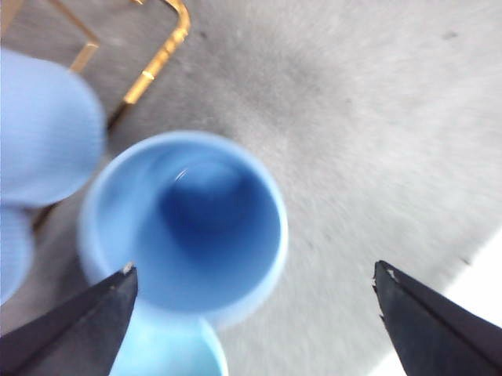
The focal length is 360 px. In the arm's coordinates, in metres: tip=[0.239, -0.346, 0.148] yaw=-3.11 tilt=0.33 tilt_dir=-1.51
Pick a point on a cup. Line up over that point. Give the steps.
Cup: pixel (184, 212)
Going straight down, the gripper lands at: (260, 223)
Error right in the image ~ -0.053 m
Error up in the image ~ 0.010 m
Image right, in the arm's axes = (cos(yaw), sin(yaw)) = (cos(-3.11), sin(-3.11)) = (-1.000, -0.032)
Image up, in the arm's axes = (-sin(yaw), cos(yaw)) = (0.032, -1.000)
Move = error right * image right + error up * image up = -0.053 * (-1.000, -0.032) + 0.010 * (0.032, -1.000) = (0.053, -0.008) m
New position = tip + move = (0.239, -0.346) + (0.053, -0.008) = (0.292, -0.354) m
Length of the move = sqrt(0.053**2 + (-0.008)**2) = 0.054 m
Lined up to begin with (within 0.02 m)? 0.054 >= 0.02, so no
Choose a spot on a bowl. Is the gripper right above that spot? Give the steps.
Bowl: pixel (169, 353)
Going straight down, the gripper lands at: (260, 223)
Error right in the image ~ -0.066 m
Error up in the image ~ -0.094 m
Image right, in the arm's axes = (cos(yaw), sin(yaw)) = (cos(-3.11), sin(-3.11)) = (-1.000, -0.032)
Image up, in the arm's axes = (-sin(yaw), cos(yaw)) = (0.032, -1.000)
Move = error right * image right + error up * image up = -0.066 * (-1.000, -0.032) + (-0.094) * (0.032, -1.000) = (0.063, 0.096) m
New position = tip + move = (0.239, -0.346) + (0.063, 0.096) = (0.302, -0.250) m
Length of the move = sqrt(0.063**2 + 0.096**2) = 0.115 m
Lined up (within 0.02 m)? 0.115 >= 0.02, so no
